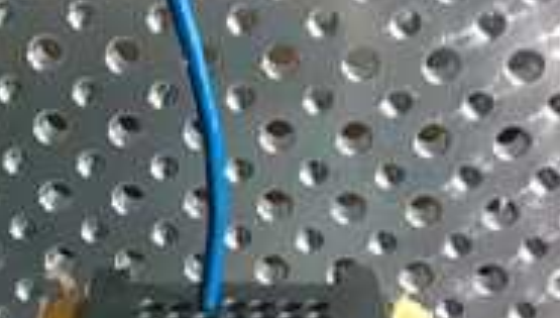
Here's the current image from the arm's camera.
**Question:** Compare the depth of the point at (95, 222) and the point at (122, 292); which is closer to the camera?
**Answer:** the point at (122, 292)

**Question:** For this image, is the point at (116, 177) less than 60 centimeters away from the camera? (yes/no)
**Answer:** yes

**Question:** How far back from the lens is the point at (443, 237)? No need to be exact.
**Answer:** 25 centimeters

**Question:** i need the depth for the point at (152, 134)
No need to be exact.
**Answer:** 24 centimeters

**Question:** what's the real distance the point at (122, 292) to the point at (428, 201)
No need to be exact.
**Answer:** 14 centimeters

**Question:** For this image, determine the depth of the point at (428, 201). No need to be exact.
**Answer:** 25 centimeters

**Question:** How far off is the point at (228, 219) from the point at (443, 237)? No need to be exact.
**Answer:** 6 centimeters

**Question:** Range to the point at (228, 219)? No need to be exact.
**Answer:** 25 centimeters

